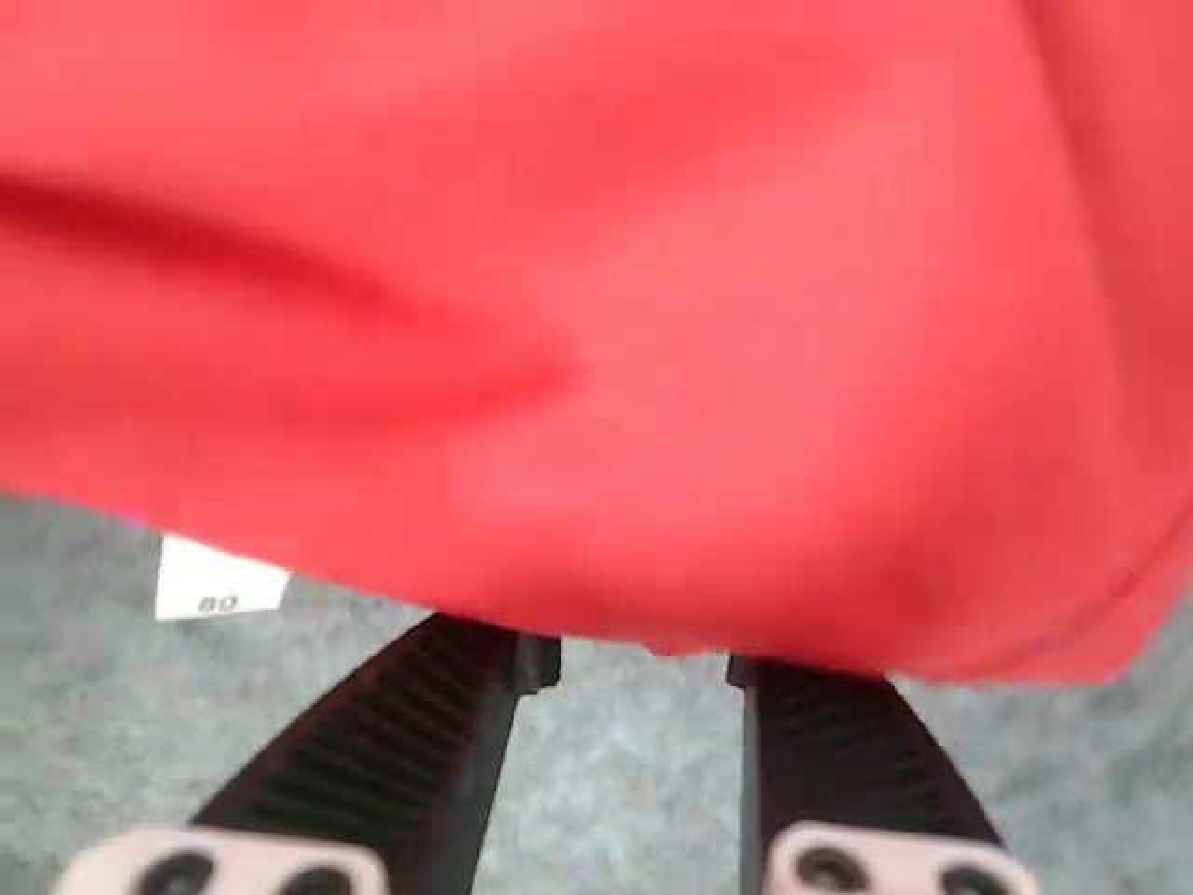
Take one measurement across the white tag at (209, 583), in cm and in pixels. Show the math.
Physical size ≈ 2.3 cm
Edges: (157, 577), (284, 592)
Size in the image = √((284 − 157)² + (592 − 577)²) = 128 px
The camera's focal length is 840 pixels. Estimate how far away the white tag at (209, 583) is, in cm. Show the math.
Distance = focal length × physical size ÷ size in the image = 840 × 2.3 ÷ 128 = 15.1 cm
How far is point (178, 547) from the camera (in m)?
0.146
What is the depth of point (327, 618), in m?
0.152
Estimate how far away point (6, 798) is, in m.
0.189
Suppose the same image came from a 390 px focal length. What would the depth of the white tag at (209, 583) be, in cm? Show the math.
Distance = focal length × physical size ÷ size in the image = 390 × 2.3 ÷ 128 = 7.0 cm
